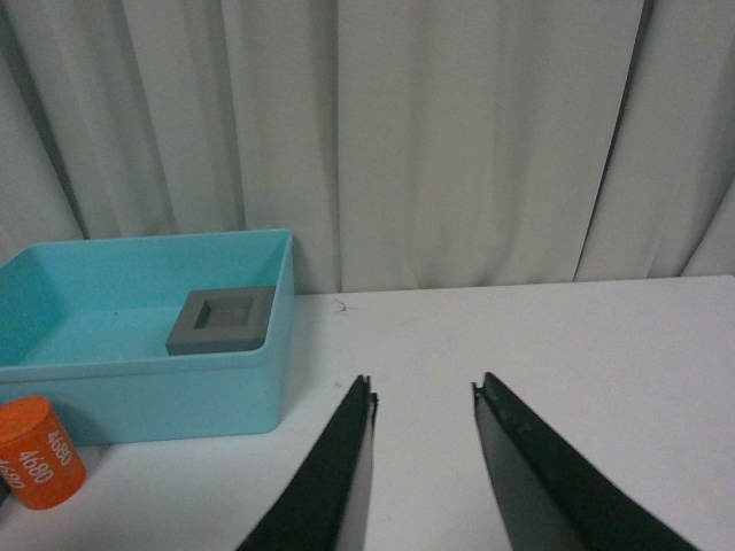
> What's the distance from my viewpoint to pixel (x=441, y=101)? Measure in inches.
19.0
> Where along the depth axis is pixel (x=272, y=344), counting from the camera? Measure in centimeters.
38.5
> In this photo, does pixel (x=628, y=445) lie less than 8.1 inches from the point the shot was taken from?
No.
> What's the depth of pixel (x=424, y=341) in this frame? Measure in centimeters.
52.7
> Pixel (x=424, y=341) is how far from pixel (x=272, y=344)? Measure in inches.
8.0
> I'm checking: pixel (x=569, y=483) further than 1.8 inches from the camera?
Yes.
